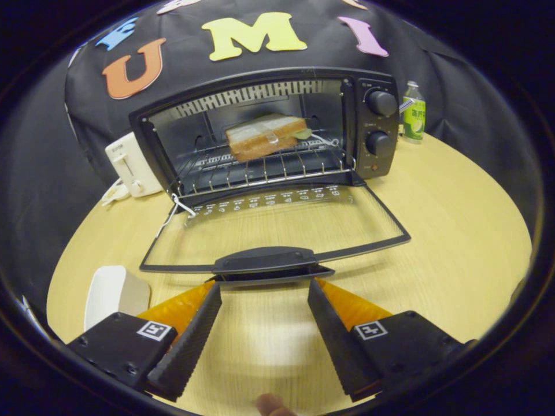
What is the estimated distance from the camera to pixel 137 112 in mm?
148

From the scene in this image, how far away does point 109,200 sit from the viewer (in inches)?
14.21

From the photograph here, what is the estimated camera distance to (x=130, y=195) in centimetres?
38.1

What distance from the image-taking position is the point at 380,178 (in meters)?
0.27

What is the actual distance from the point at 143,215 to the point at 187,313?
0.30m

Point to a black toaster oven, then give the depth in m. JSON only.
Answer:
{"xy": [377, 124], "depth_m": 0.182}

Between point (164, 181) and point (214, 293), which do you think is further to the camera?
point (164, 181)

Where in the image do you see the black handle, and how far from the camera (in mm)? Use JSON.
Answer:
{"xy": [264, 259], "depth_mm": 144}

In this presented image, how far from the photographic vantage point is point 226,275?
0.15 meters

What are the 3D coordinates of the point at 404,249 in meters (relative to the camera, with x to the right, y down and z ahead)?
(0.142, 0.051, 0.171)

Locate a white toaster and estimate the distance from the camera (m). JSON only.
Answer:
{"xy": [129, 165], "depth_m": 0.281}

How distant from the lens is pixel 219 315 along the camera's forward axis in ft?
0.47

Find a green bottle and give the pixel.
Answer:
(414,111)

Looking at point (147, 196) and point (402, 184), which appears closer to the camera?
point (402, 184)

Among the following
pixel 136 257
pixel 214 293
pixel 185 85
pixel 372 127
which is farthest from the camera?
pixel 185 85

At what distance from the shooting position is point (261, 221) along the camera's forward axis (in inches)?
9.39

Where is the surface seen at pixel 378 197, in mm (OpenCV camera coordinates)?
(142, -18, 238)

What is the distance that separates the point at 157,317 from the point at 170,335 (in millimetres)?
25

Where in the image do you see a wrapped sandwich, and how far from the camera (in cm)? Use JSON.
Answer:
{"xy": [264, 137], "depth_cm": 24.8}

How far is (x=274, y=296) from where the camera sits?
6.15 inches

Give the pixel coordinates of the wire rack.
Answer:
[261,167]

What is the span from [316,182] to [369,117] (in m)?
0.13

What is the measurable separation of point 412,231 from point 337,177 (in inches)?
5.14
